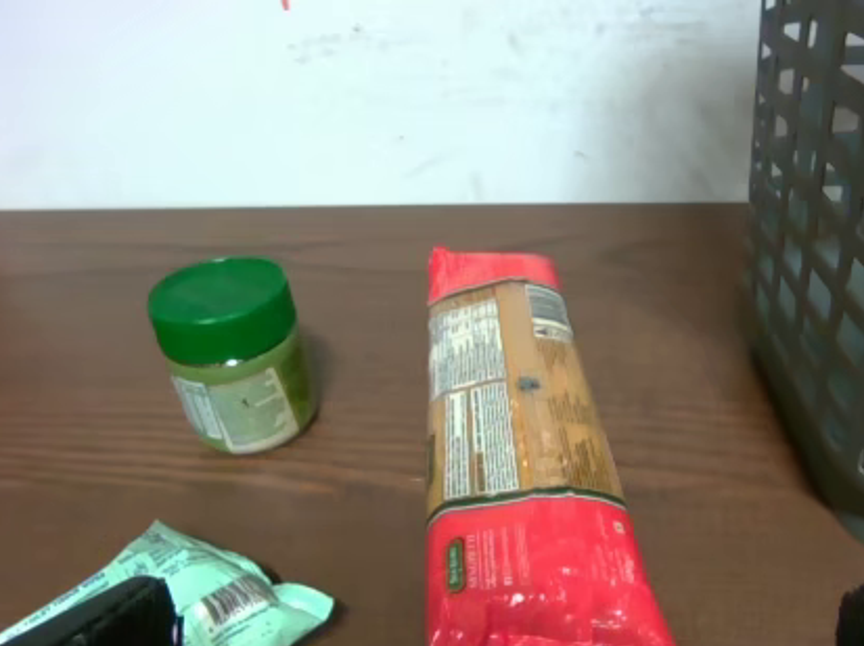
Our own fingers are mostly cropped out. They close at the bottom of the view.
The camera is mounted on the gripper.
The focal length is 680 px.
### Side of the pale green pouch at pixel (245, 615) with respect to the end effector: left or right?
Left.

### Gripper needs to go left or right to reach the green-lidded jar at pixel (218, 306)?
Left.

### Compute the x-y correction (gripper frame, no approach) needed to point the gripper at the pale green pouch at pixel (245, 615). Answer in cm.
Left 9.1 centimetres, down 10.9 centimetres.

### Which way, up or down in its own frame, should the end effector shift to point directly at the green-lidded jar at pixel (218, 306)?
Down.

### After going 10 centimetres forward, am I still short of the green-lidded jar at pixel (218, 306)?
Yep.

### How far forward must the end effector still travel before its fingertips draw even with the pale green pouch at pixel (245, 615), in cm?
10.7 centimetres.

